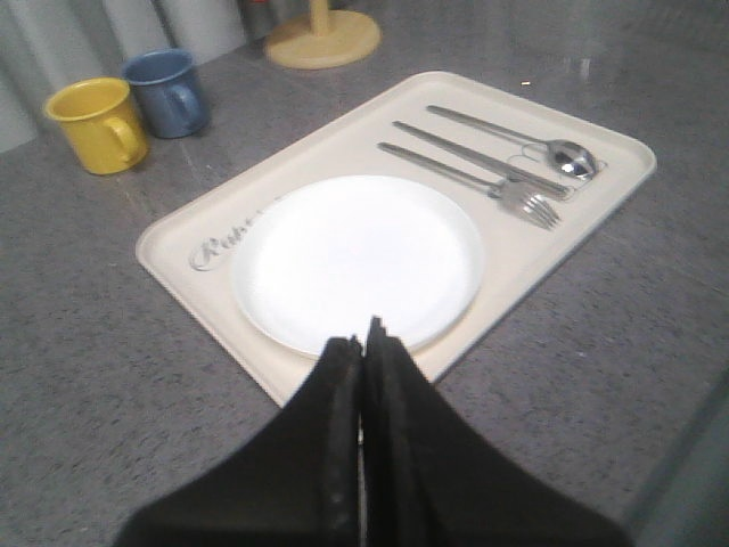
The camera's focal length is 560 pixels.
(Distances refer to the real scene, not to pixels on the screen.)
Input: How far do you reckon the point at (x=601, y=47) is from the point at (x=451, y=246)? Tell me briefly.
Output: Close to 38.0 centimetres.
Input: Give me the depth of the point at (x=243, y=332). Tell me briefly.
Output: About 39.1 centimetres.
Input: Can you tell if the point at (x=601, y=47) is closer to the camera than the point at (x=384, y=284)? Reply YES or NO.
Output: NO
